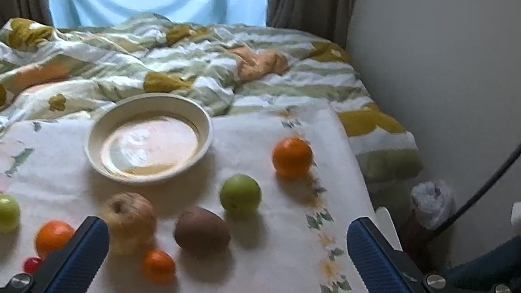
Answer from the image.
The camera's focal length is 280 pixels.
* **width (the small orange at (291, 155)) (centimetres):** 5.6
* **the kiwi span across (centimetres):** 6.2
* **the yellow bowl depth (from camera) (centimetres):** 44.5
